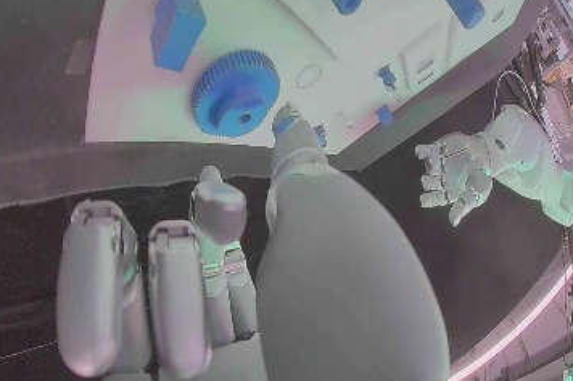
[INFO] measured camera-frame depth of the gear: 12.4 centimeters.
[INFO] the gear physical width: 5.8 centimeters.
